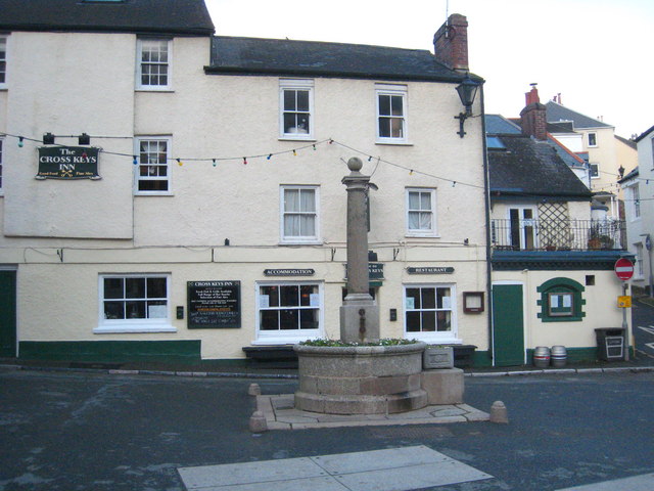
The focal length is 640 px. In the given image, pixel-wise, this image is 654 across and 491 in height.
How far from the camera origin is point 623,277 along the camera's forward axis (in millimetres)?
19641

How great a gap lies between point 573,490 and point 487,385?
886 cm

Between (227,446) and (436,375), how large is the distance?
4.33 meters

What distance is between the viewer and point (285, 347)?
17.6m

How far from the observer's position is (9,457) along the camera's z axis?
791 centimetres

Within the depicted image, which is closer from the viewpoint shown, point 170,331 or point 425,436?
point 425,436

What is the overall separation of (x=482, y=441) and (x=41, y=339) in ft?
40.5

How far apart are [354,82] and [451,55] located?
12.8 feet

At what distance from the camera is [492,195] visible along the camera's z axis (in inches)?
843

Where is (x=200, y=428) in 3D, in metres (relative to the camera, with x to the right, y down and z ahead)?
(-1.95, 2.82, 9.97)

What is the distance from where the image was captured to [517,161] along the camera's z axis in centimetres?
2380

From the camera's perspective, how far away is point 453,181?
1927cm

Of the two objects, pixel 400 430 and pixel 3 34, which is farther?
pixel 3 34

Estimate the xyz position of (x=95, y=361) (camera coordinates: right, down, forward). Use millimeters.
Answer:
(-6062, 3038, 16891)

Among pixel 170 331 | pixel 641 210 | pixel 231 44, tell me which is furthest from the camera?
pixel 641 210

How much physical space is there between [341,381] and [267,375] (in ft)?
21.2

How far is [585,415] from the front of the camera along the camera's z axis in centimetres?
1141

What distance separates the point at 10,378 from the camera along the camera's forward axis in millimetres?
14117

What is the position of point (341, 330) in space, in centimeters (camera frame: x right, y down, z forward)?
(27, 158, 1196)

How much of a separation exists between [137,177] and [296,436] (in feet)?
34.6

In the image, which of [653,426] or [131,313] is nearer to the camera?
[653,426]

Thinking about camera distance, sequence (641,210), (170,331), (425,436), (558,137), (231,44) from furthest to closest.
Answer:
(558,137), (641,210), (231,44), (170,331), (425,436)

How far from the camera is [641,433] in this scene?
32.6 feet
